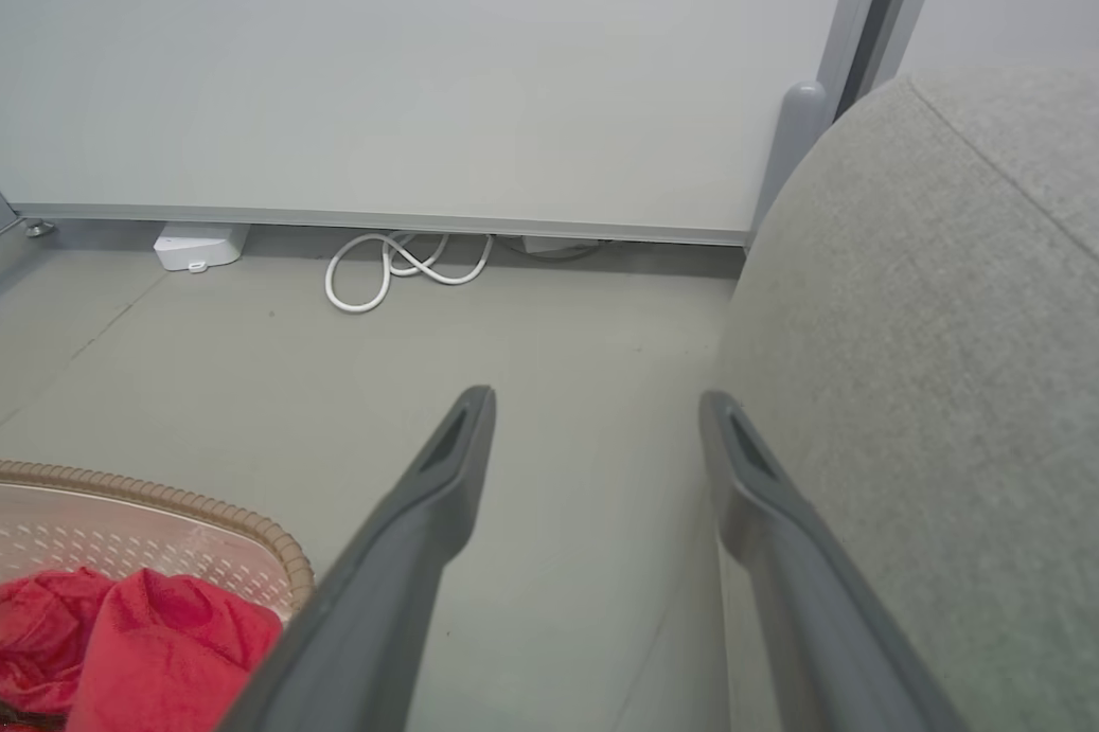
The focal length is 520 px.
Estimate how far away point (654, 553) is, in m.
0.41
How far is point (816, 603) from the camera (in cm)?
6.3
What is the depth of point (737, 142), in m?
0.53
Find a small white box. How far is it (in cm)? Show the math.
Position in the image: (200, 245)
Edges: (154, 247), (242, 249)
Apparent size = √((242 - 154)² + (249 - 247)²) = 88 px
Real size ≈ 10.3 cm
Depth = focal length · real size / apparent size = 520 · 10.3 / 88 = 60.9 cm
